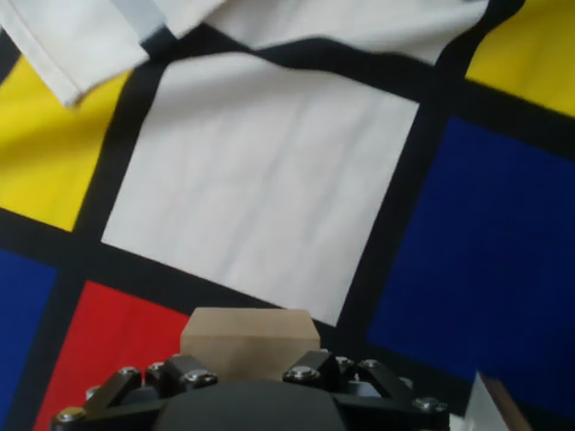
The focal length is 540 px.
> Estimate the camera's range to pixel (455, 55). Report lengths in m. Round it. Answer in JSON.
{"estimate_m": 0.36}
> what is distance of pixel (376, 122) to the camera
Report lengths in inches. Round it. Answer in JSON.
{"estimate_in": 14}
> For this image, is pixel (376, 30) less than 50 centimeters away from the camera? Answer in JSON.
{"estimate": true}
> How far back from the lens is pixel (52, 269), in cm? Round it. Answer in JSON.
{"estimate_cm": 35}
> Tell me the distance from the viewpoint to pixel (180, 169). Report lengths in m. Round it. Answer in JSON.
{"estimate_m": 0.35}
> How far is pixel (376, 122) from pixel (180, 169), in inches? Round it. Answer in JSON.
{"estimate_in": 5}
